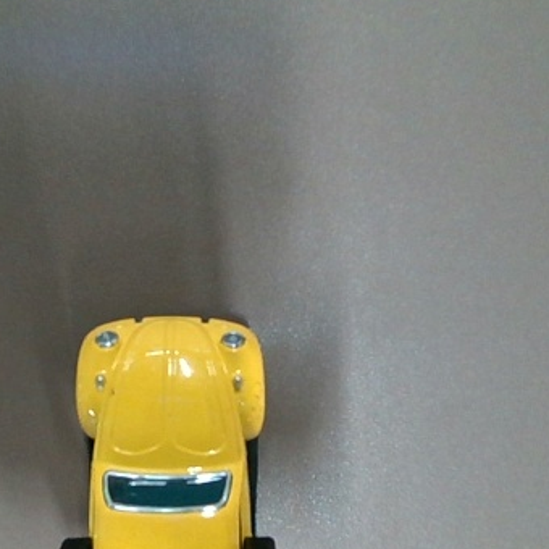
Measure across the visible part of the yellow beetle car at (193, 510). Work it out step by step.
True span ~ 3.8 cm
Edges: (89, 510), (252, 510)
Span in the image = 252 - 89 = 163 px
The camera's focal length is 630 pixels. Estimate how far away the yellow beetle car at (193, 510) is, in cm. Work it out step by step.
Distance from the camera = focal length * true span / span in the image = 630 * 3.8 / 163 = 14.7 cm
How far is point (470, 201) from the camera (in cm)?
16.2
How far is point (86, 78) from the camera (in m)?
0.156
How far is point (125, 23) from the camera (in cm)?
15.4
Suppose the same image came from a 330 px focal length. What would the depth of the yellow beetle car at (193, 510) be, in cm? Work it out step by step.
Distance from the camera = focal length * true span / span in the image = 330 * 3.8 / 163 = 7.7 cm
